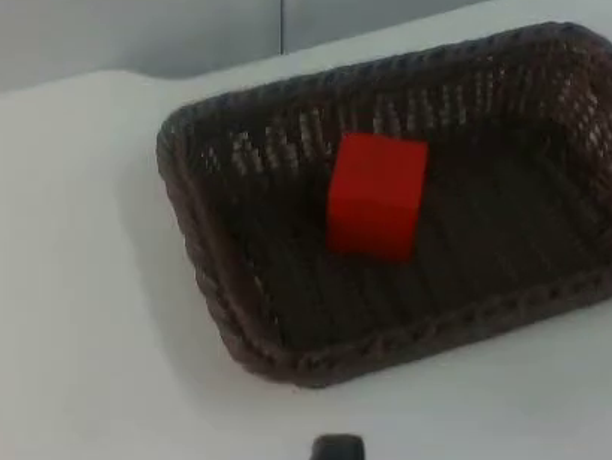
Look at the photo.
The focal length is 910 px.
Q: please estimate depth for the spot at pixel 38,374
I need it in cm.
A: 49.7 centimeters
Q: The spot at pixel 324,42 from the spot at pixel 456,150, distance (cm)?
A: 17.2 centimeters
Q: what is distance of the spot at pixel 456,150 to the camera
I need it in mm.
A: 583 millimeters
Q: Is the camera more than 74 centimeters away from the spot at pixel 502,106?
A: no
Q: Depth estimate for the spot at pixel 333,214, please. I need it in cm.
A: 50.0 centimeters
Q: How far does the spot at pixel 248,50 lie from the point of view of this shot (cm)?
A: 67.6 centimeters
